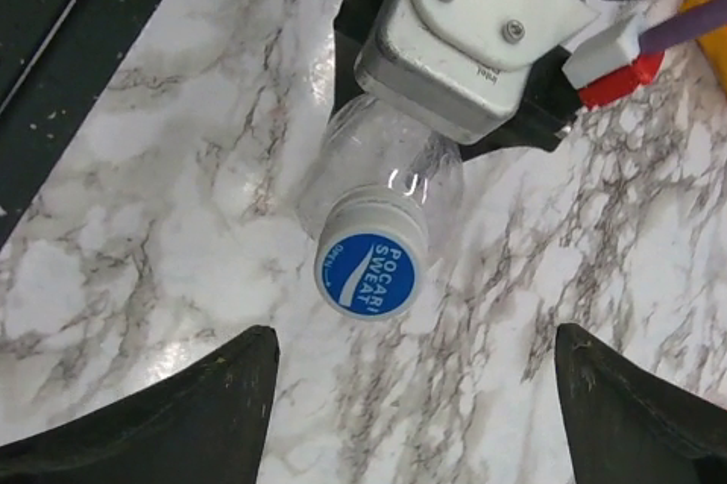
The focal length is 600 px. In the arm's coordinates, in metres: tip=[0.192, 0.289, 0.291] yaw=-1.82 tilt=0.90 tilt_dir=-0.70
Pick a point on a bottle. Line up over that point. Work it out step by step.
Bottle: at (381, 193)
Spot straight below the gripper: (225, 260)
Error right in the picture: about 0.005 m
Error up in the picture: about 0.037 m
Picture right, in the arm's axes = (cos(yaw), sin(yaw)) = (cos(-1.82), sin(-1.82)) = (-0.247, -0.969)
Picture up, in the arm's axes = (-sin(yaw), cos(yaw)) = (0.969, -0.247)
Move = error right * picture right + error up * picture up = 0.005 * (-0.247, -0.969) + 0.037 * (0.969, -0.247) = (0.035, -0.014) m
Target = tip + move = (0.192, 0.289) + (0.035, -0.014) = (0.227, 0.275) m
Length of the move = sqrt(0.035^2 + (-0.014)^2) = 0.038 m
Lined up before the move (within 0.02 m)? 0.038 >= 0.02, so no
